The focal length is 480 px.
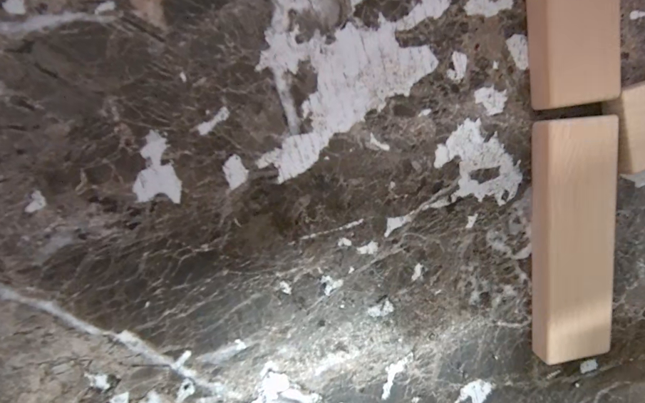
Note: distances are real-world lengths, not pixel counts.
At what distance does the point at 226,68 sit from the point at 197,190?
0.125ft

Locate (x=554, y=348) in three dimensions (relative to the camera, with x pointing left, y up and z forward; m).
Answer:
(-0.092, -0.055, 0.174)

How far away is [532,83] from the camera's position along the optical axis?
17.2 cm

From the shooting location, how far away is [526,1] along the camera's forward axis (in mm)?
171

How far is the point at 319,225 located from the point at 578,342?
11.2 centimetres

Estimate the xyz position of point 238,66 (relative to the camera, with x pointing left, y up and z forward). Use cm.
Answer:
(2.5, 3.9, 16.8)

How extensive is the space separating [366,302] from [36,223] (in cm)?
10.8

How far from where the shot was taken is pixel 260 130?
17.1 centimetres

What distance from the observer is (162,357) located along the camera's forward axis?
0.18 meters

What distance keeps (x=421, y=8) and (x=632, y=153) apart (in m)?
0.09

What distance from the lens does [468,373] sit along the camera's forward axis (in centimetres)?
18.7

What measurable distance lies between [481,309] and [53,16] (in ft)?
0.55

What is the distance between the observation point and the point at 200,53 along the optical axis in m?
0.17

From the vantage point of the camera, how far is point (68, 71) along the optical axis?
165 mm

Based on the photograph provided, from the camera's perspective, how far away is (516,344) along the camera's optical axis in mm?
187

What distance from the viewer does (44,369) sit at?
6.84 inches

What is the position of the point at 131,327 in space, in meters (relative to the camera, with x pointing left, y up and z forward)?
(0.063, -0.042, 0.174)

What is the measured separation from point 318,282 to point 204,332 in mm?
43
